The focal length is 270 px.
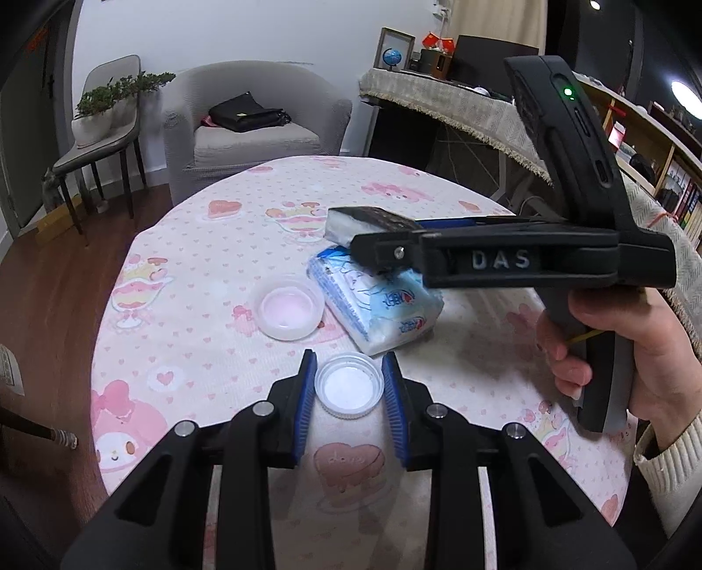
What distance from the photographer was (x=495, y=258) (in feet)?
0.272

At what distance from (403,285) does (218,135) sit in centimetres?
101.2

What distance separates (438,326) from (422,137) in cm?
159.6

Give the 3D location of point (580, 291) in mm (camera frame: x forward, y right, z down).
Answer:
(89, 105, 0)

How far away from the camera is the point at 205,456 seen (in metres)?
0.061

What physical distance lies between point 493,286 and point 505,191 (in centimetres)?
122.7

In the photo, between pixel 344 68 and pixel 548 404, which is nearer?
pixel 548 404

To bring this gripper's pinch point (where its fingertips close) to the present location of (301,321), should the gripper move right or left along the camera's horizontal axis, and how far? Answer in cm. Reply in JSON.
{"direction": "left", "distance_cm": 2.6}

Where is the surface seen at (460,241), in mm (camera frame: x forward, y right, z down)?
(85, 38, -17)

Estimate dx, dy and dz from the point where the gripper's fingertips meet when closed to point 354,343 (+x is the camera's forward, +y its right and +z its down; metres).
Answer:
(0.011, 0.003, -0.007)

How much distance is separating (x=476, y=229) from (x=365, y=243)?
0.217 ft

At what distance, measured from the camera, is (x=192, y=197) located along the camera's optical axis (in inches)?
8.27

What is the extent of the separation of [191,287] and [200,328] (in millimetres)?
32

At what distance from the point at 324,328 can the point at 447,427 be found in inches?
3.53

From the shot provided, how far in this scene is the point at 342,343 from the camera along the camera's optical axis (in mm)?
140

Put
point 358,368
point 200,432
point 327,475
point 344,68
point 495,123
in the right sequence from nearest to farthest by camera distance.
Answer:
1. point 200,432
2. point 327,475
3. point 358,368
4. point 495,123
5. point 344,68

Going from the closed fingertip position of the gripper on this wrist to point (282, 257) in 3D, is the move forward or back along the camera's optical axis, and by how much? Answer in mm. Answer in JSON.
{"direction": "forward", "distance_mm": 47}

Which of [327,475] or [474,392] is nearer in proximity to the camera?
[327,475]

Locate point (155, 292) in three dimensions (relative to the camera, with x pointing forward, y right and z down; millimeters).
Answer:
(135, -119, 1)

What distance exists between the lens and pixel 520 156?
2.211ft

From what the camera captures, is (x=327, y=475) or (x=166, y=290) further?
(x=166, y=290)

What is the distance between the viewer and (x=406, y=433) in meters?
0.071

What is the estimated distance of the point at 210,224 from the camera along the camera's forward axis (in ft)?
0.617

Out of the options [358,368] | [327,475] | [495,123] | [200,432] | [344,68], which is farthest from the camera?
[344,68]

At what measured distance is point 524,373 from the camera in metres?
0.145

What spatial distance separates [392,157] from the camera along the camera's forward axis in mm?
1429

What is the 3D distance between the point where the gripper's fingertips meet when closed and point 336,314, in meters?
0.029
